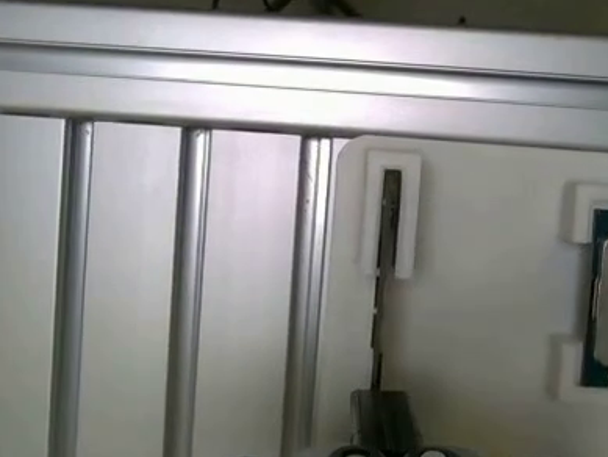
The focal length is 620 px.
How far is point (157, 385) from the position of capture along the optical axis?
0.212 m

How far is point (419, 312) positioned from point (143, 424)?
0.100 meters

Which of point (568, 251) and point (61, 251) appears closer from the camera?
point (568, 251)

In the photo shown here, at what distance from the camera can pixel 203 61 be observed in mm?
201

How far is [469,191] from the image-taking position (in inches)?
7.41

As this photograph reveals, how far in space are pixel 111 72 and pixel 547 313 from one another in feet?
0.526

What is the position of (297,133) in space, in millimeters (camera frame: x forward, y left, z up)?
(201, 2, 31)

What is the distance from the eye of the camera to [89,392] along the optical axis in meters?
0.214

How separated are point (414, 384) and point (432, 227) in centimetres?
4.9

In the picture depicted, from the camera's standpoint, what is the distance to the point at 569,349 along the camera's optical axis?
0.598ft

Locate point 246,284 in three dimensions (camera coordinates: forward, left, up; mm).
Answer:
(206, 19, -18)

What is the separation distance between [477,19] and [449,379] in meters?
0.934

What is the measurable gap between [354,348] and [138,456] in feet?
0.271

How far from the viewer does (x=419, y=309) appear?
7.59 inches

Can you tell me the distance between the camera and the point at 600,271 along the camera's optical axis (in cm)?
17.5

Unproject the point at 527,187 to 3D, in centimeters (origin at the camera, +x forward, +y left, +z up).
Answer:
(18.6, -6.9, 1.3)

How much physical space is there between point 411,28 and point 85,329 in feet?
0.481

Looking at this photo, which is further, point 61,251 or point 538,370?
point 61,251

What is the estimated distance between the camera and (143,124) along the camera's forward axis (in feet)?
0.671

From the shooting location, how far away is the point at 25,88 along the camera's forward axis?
0.206m
